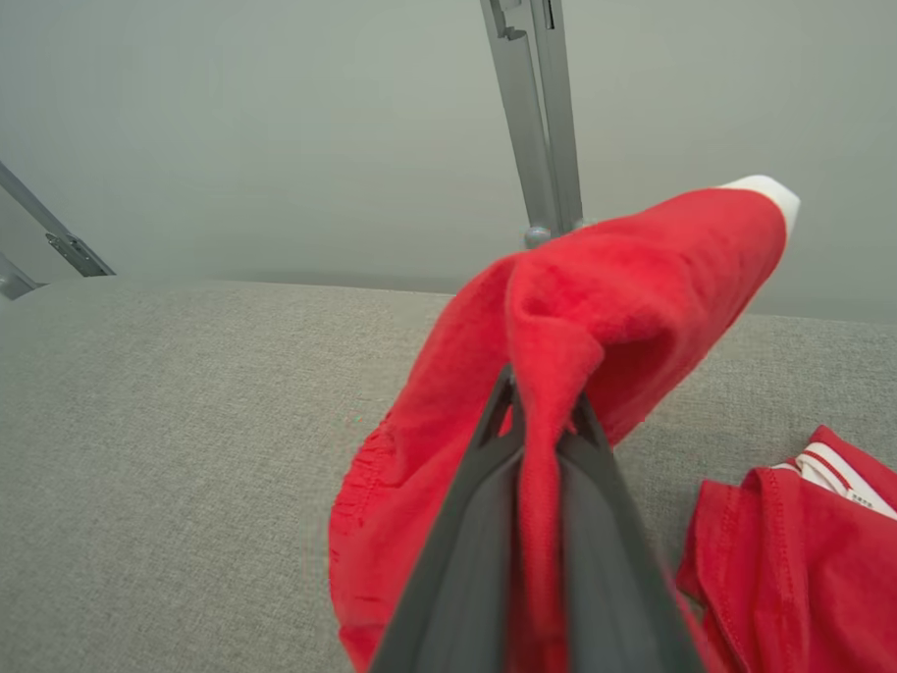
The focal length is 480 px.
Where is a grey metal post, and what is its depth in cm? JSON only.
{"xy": [534, 111], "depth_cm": 48.9}
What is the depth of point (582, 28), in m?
0.42
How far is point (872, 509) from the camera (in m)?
0.20
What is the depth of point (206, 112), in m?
0.58
